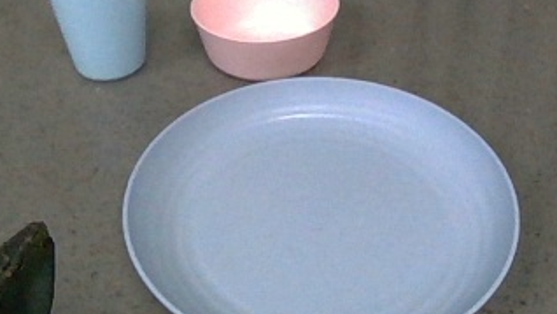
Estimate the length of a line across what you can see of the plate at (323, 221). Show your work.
Real size ≈ 21.6 cm
Edge pixels: (123, 221), (519, 221)
Size in pixels = 519 − 123 = 396 px
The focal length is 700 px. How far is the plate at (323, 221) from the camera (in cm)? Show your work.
Depth = focal length × real size / size in pixels = 700 × 21.6 / 396 = 38.2 cm
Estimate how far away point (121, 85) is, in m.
0.55
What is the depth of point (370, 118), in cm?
47.7
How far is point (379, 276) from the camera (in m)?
0.38
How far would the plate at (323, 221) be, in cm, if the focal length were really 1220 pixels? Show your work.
Depth = focal length × real size / size in pixels = 1220 × 21.6 / 396 = 66.5 cm
